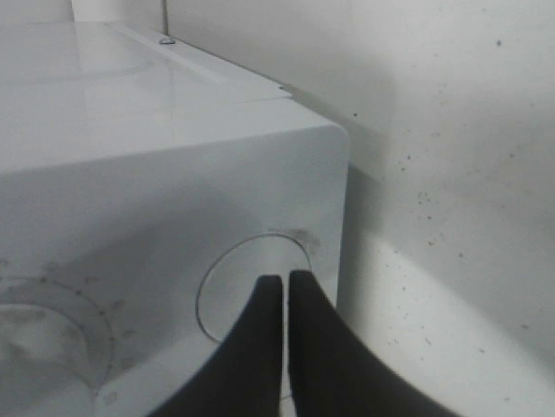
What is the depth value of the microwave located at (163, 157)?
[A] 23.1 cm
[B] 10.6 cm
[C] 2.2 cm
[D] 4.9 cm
B
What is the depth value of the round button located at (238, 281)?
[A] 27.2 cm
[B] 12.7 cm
B
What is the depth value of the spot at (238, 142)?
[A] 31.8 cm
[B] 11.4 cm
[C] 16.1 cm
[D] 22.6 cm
B
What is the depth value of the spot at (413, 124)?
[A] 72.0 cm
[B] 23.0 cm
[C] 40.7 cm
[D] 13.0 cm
D
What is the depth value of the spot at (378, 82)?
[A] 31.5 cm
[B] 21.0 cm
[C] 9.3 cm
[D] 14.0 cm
D
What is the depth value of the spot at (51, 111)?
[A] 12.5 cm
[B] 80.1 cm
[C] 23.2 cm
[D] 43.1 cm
A
